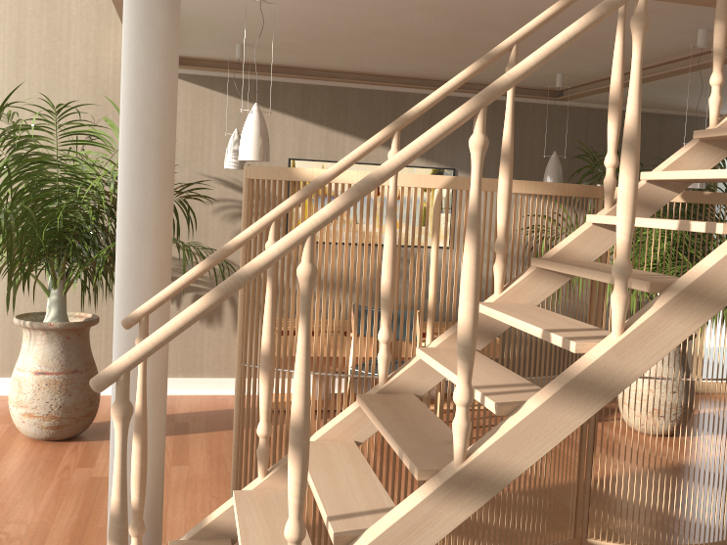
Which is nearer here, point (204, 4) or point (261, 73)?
point (204, 4)

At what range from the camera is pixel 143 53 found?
311cm

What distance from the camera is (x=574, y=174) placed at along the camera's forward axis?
7031 mm

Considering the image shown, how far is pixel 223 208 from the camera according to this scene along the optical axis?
6517 millimetres

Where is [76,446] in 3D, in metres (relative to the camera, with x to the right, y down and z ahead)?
(-1.67, 1.02, 5.17)

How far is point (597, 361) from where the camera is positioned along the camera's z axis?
2.26 metres

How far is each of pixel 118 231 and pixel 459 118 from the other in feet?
5.14

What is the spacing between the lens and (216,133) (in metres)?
6.45

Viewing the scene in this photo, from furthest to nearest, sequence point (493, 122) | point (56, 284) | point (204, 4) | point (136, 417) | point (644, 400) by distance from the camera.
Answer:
point (493, 122), point (644, 400), point (56, 284), point (204, 4), point (136, 417)

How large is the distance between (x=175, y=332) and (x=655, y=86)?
15.4ft

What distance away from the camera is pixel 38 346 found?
5.14m

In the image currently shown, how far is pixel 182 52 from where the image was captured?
6.06 metres

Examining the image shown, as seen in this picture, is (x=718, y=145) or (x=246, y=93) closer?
(x=718, y=145)

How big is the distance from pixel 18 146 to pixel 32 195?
302 millimetres

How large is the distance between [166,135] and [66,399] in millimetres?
2524

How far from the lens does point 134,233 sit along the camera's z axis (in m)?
3.16

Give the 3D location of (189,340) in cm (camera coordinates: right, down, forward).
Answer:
(-130, 50, 656)

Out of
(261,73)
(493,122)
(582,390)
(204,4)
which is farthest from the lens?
(493,122)

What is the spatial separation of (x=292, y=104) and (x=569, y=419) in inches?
186

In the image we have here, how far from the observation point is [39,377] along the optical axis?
16.7 ft

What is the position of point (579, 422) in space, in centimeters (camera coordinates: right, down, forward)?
(57, 39, 226)

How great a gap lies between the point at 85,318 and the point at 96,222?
0.65m

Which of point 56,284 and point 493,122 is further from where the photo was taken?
point 493,122
